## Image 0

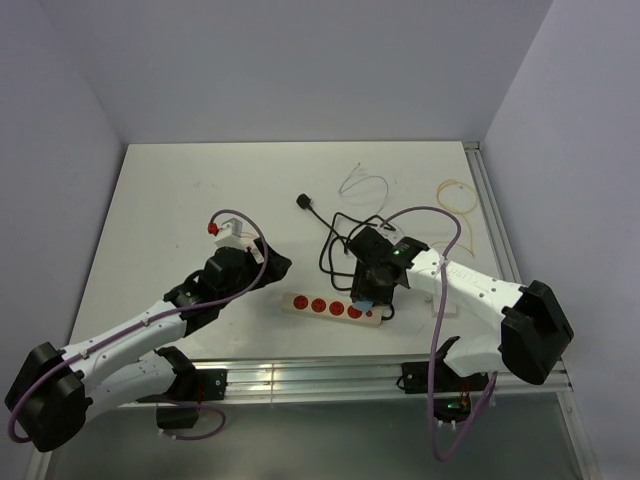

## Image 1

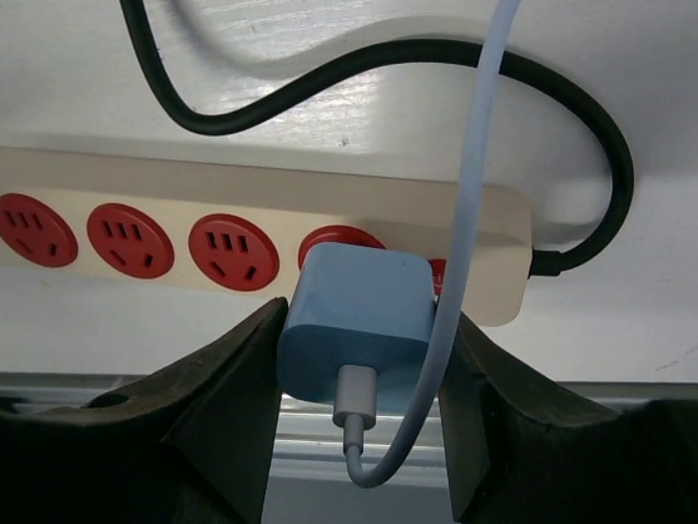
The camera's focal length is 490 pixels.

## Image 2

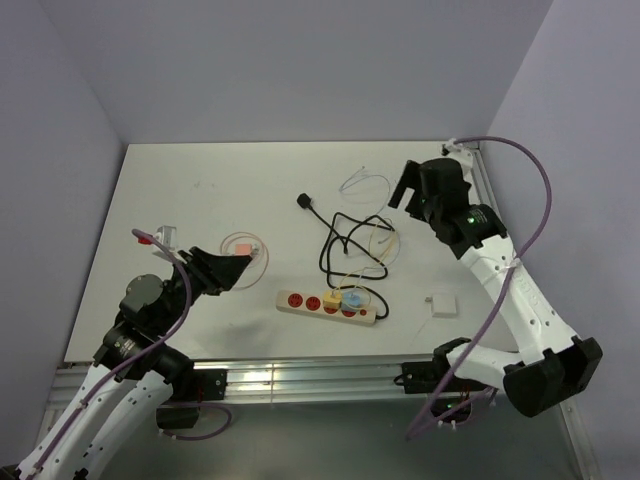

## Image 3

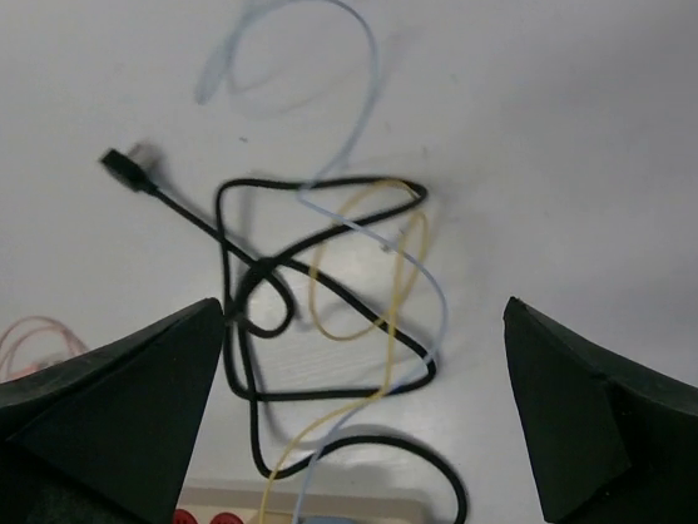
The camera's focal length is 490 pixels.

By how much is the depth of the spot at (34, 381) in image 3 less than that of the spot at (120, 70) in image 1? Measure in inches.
3.9
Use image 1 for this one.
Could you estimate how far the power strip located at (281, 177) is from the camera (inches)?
7.8
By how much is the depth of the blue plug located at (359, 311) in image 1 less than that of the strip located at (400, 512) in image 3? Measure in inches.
9.5
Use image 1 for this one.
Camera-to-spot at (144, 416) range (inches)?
2.7
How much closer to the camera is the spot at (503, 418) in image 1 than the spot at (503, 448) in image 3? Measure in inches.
11.7
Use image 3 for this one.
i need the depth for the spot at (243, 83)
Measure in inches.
17.7
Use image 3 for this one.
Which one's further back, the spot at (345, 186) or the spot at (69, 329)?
spot at (69, 329)
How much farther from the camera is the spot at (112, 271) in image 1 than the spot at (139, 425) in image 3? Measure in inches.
4.6
